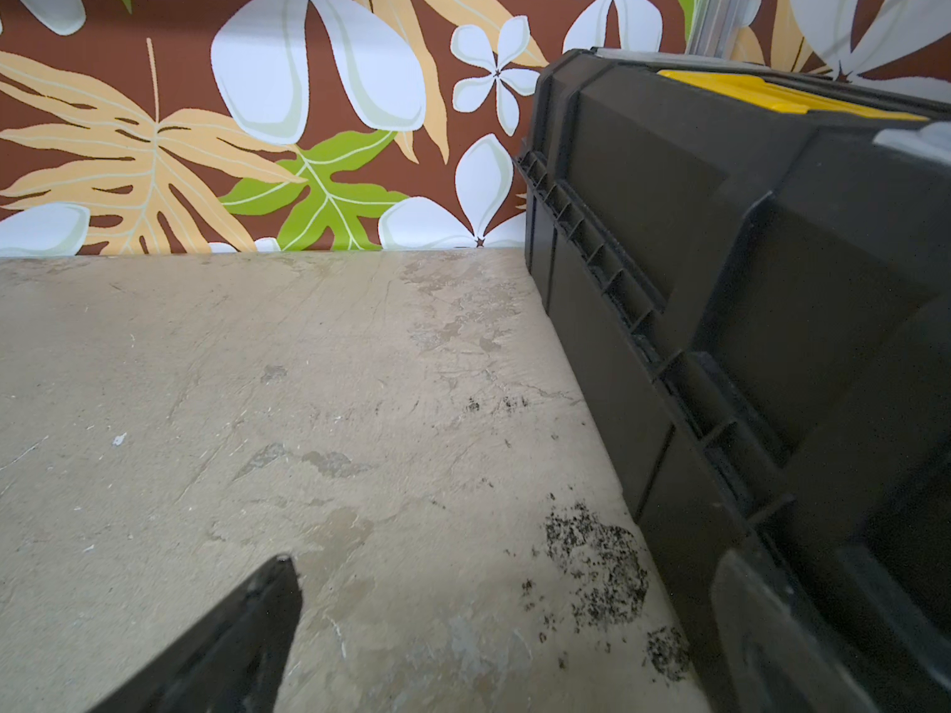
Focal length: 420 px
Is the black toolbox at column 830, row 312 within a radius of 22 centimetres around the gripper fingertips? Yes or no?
yes
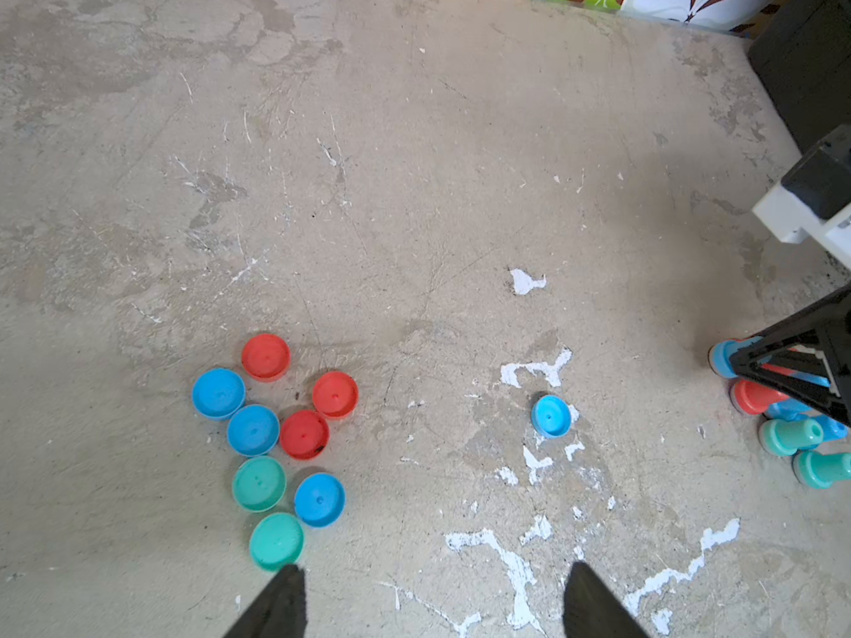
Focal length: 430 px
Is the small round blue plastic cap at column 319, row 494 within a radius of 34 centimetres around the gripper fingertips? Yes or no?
yes
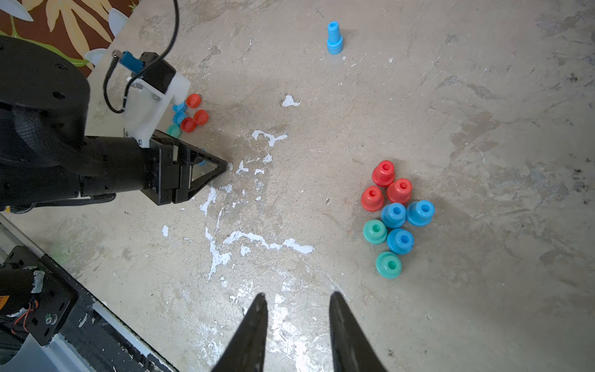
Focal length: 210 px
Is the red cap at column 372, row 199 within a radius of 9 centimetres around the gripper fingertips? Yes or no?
no
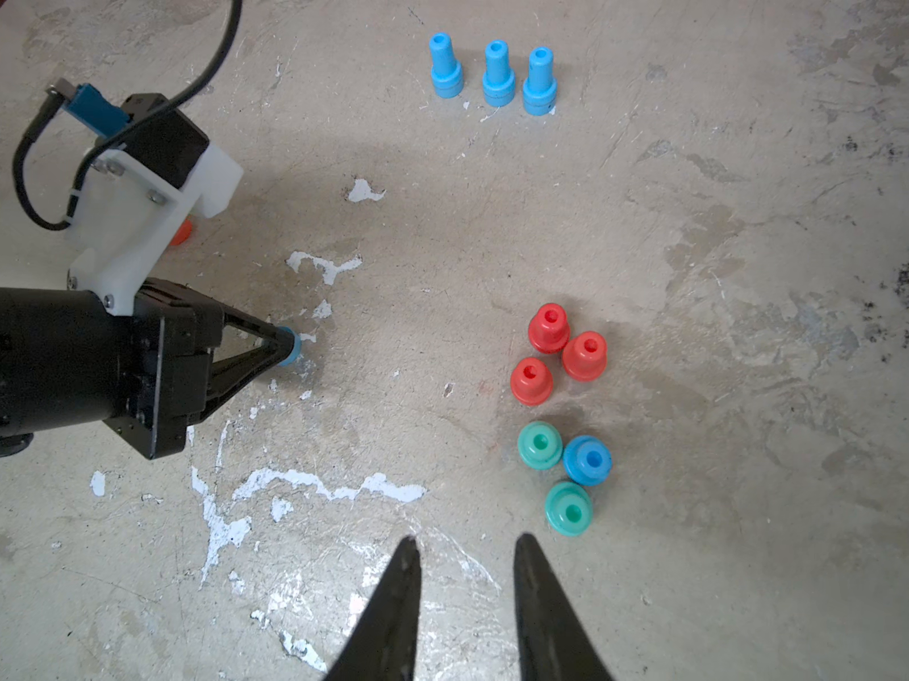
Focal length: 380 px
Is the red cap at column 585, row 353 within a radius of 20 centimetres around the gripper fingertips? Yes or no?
yes
